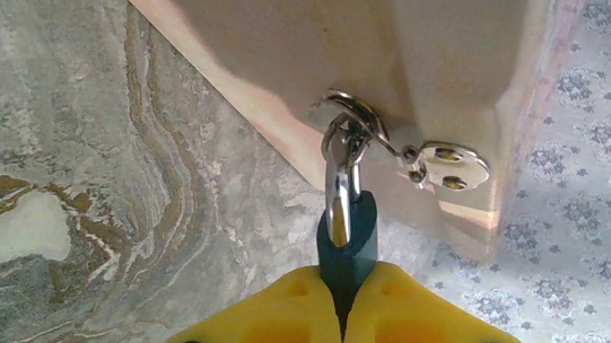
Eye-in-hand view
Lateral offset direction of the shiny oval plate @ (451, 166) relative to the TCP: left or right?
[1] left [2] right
[2] right
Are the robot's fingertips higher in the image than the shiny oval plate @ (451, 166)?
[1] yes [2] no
[2] no
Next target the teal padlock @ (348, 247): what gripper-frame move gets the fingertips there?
right by 0.1 centimetres, up by 1.7 centimetres and back by 0.5 centimetres
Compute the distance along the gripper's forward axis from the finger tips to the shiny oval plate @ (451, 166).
1.7 centimetres
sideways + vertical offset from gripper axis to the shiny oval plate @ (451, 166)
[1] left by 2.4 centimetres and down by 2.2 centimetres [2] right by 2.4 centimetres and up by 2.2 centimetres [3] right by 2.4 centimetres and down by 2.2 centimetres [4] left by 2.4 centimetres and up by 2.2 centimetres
[2] right by 2.4 centimetres and up by 2.2 centimetres
